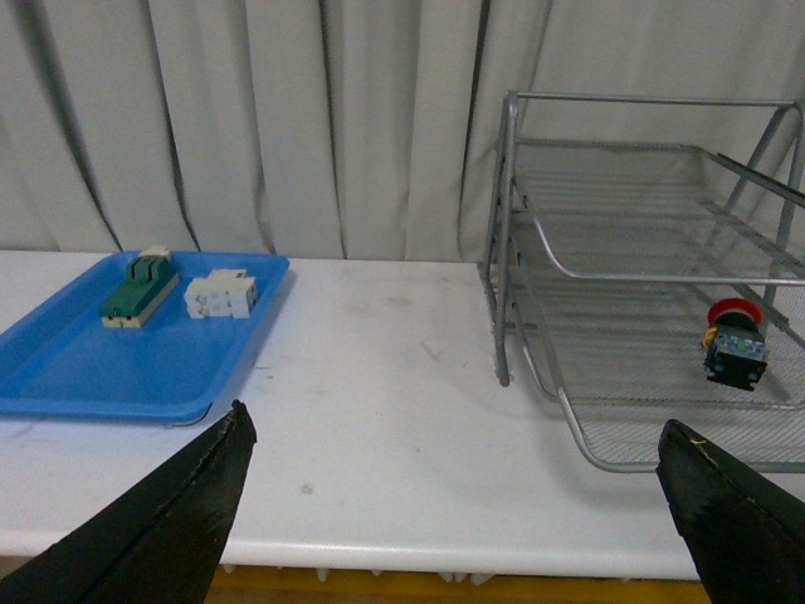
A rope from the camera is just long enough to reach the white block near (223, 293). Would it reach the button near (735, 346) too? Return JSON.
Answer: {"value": "yes"}
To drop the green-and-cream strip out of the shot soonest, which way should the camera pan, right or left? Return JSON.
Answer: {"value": "right"}
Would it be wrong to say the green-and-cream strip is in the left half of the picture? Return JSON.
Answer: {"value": "no"}
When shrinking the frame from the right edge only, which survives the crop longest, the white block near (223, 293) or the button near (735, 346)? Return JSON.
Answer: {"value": "the white block"}
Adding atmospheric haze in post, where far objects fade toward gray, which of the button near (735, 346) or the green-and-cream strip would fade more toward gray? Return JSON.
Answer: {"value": "the green-and-cream strip"}
